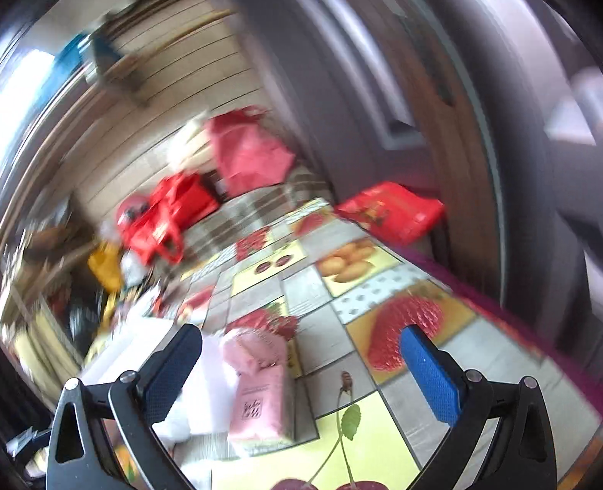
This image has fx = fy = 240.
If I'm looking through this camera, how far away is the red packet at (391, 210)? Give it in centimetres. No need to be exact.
65 centimetres
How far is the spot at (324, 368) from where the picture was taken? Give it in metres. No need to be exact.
0.19 metres
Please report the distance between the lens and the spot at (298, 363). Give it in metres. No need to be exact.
0.21 metres
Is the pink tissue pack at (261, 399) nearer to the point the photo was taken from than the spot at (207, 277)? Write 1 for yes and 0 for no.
1
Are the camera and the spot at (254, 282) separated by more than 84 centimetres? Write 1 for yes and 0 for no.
0
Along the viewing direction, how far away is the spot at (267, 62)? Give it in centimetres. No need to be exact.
68 centimetres
